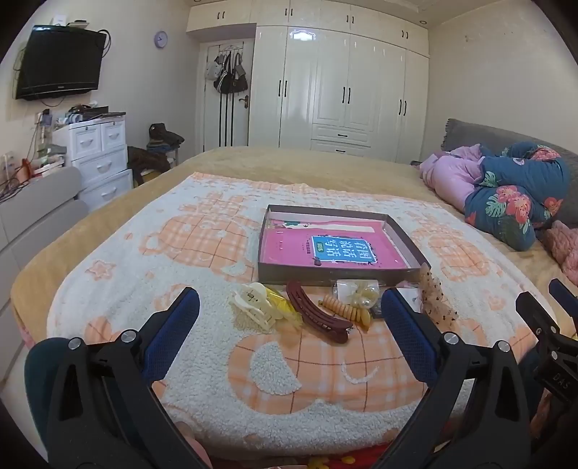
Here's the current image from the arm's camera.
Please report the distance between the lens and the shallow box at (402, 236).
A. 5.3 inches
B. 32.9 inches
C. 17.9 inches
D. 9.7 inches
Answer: C
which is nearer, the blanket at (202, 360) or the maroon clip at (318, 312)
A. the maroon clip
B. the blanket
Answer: B
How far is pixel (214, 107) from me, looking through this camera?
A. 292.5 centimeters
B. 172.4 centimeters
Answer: A
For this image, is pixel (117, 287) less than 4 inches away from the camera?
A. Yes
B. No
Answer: B
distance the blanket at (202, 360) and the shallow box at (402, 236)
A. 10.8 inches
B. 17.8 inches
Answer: B
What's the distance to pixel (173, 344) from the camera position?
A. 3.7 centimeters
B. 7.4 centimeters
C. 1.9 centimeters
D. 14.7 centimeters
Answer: B
